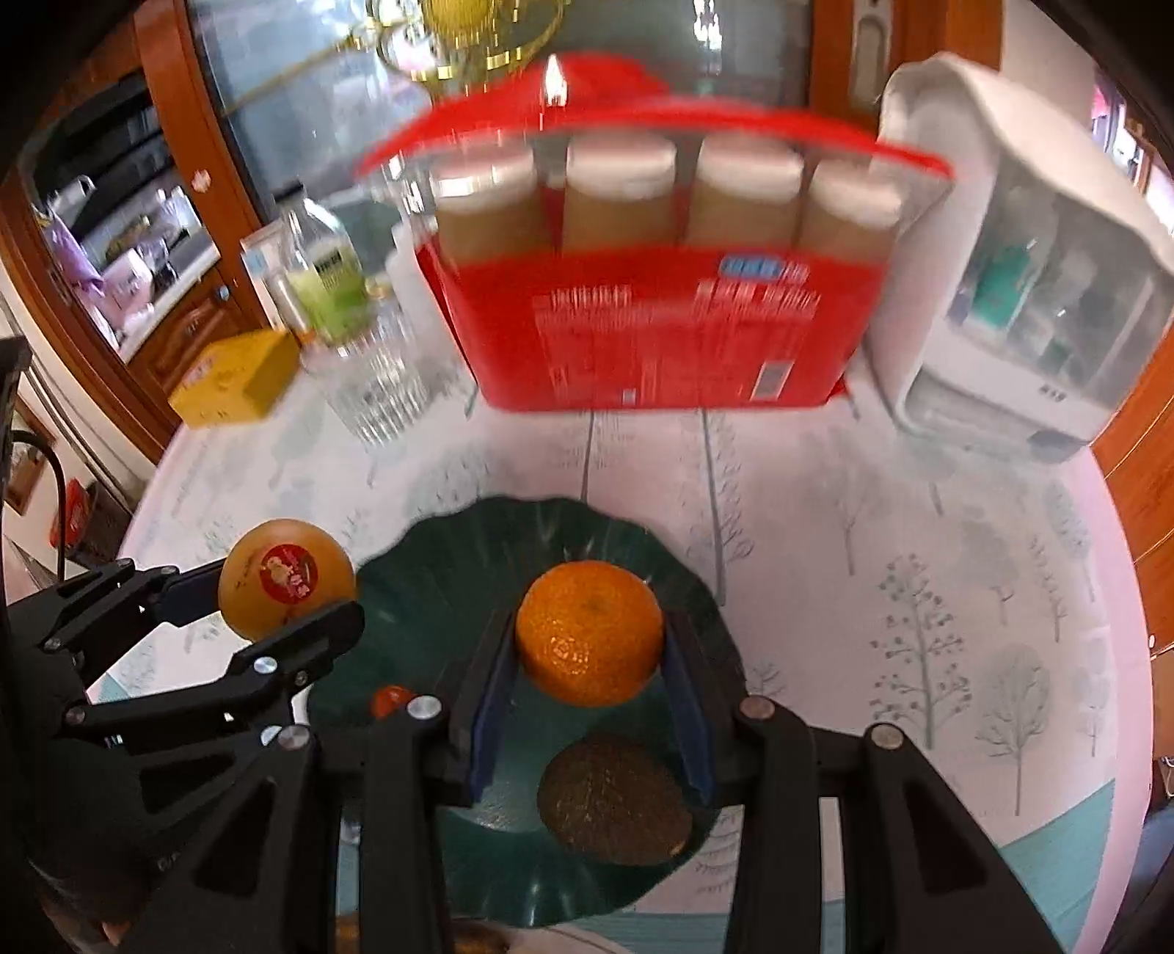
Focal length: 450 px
Of the orange at <588, 617> and the brown kiwi at <609, 800>, the one nearer the lens is the orange.
The yellow fruit at <283, 571> appears at a camera distance of 120 mm.
The width across the orange at <588, 617> works out to 37 mm.
